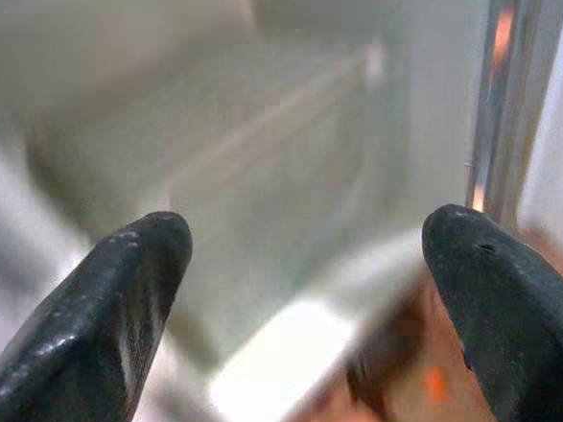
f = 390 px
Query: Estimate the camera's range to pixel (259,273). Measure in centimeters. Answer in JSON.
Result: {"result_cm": 41.4}
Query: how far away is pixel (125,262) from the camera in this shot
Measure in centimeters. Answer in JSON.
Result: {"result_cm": 6.9}
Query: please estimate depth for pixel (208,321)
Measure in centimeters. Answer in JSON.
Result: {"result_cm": 39.2}
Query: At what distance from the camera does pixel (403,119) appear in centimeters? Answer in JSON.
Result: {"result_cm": 44.1}
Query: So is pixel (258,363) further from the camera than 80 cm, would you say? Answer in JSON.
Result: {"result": false}
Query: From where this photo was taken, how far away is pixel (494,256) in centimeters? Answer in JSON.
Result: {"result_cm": 7.1}
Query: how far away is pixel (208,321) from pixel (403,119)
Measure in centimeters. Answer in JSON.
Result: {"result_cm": 30.3}
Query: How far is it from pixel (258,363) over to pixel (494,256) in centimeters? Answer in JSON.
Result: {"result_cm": 42.1}
